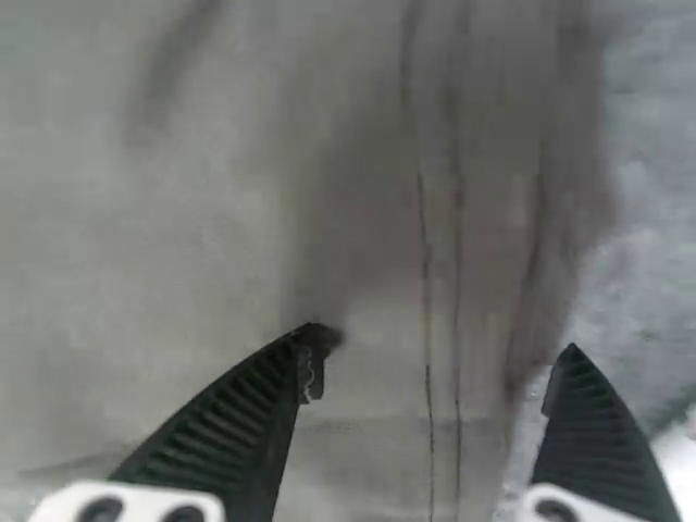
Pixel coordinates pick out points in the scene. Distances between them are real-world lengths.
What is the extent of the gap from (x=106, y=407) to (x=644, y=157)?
0.541ft

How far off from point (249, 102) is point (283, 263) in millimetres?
40

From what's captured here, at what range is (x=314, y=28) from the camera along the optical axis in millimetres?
99

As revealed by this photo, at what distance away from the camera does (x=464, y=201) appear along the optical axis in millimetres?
115

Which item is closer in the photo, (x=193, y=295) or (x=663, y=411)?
(x=193, y=295)

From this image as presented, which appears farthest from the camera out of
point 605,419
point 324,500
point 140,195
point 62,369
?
point 324,500

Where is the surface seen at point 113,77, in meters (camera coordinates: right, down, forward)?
(-0.052, -0.039, 0.105)

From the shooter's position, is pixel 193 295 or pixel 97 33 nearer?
pixel 97 33

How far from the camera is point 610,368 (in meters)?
0.146

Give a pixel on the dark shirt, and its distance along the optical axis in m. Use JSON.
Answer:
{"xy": [218, 163], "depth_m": 0.115}

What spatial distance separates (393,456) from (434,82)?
11.4 centimetres

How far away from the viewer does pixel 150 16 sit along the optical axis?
99 mm

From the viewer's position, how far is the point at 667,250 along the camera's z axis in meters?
0.126

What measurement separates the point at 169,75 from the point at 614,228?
4.39 inches

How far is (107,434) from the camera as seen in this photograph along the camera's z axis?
0.519 feet

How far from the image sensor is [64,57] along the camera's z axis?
0.338 ft

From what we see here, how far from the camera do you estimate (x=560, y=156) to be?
10.8 cm

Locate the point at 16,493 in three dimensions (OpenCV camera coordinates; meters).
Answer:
(-0.123, 0.083, 0.174)
